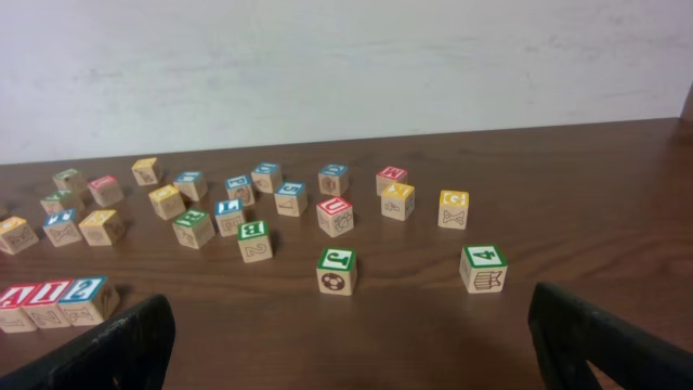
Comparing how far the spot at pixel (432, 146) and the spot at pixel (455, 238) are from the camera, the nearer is the spot at pixel (455, 238).
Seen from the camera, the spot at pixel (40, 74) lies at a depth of 56.8 centimeters.
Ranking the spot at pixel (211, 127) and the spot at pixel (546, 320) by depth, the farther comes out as the spot at pixel (211, 127).
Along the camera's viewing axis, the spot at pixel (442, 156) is 53.8 centimeters out.
